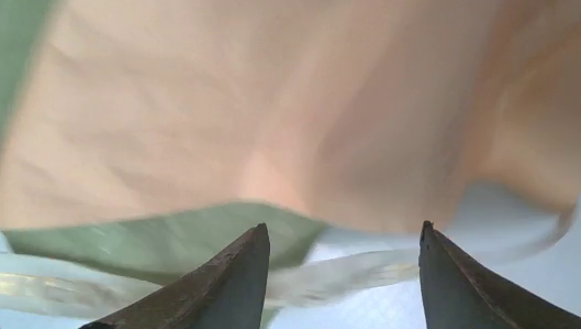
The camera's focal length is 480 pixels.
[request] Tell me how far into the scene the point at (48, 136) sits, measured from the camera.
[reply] 17.0 centimeters
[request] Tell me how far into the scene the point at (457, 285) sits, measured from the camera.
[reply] 9.6 centimeters
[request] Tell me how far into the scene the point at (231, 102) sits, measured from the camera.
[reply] 16.7 centimeters
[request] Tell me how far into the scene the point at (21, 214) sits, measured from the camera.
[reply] 18.2 centimeters
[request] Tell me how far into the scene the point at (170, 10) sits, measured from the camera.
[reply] 14.8 centimeters
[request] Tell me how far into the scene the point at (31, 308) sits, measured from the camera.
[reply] 22.3 centimeters
